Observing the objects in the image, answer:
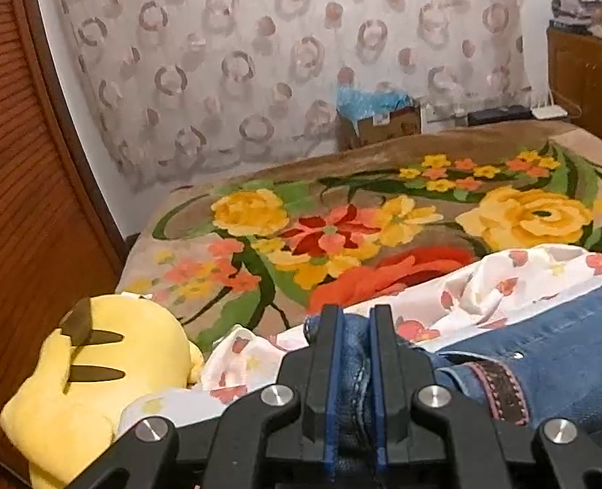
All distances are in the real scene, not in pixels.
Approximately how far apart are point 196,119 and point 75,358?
5.071 feet

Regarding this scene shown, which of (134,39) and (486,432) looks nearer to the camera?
(486,432)

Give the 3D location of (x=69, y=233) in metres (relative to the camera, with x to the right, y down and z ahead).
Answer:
(-0.577, -0.019, 0.903)

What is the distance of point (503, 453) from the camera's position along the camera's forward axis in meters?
0.07

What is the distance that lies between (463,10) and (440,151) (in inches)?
37.73

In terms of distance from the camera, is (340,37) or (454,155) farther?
(340,37)

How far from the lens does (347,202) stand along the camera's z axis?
3.395 ft

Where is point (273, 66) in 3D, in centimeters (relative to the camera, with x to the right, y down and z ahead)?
(-14.0, -79.7, 172.9)

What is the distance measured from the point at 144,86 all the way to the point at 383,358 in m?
1.98

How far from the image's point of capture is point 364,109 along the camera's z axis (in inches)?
67.00

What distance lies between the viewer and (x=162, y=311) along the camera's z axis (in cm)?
61.8

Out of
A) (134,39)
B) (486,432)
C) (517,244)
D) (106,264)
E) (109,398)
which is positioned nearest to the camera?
(486,432)

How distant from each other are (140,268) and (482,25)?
178.3cm

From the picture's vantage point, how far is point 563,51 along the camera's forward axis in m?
1.56

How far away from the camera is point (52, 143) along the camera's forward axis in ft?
2.85

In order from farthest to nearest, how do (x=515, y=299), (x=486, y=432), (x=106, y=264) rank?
(x=106, y=264)
(x=515, y=299)
(x=486, y=432)

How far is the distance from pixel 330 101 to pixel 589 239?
1384mm

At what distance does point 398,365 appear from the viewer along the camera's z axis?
9.1 centimetres

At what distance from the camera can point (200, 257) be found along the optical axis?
3.101ft

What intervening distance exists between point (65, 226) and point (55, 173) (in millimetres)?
129

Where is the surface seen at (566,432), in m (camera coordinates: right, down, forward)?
(0.050, 0.038, 0.061)

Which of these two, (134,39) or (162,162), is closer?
(134,39)

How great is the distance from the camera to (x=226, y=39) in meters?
1.65
